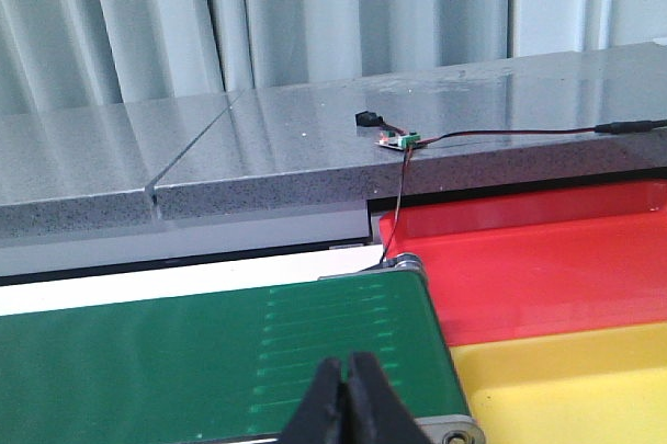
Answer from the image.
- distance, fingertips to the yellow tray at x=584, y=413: 0.280 metres
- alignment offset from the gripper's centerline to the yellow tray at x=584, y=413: right: 0.148 metres; down: 0.146 metres
